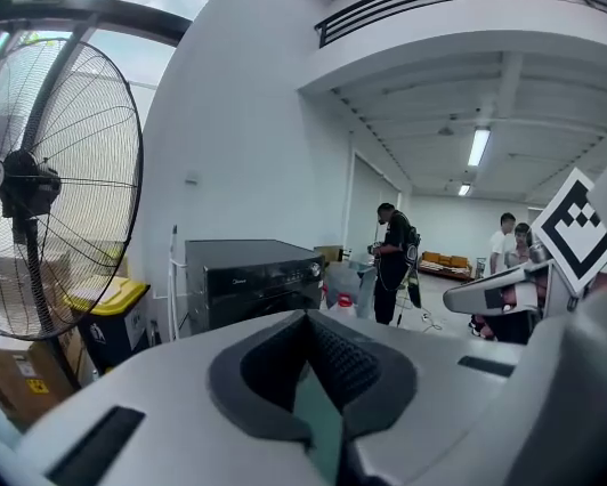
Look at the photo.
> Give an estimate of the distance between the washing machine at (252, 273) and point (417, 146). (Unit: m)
3.441 metres
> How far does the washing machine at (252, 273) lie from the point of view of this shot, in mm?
586 millimetres
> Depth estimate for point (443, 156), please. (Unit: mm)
2549 millimetres
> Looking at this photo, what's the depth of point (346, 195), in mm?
2324 millimetres
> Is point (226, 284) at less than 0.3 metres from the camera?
no
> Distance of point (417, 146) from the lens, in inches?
97.4 inches
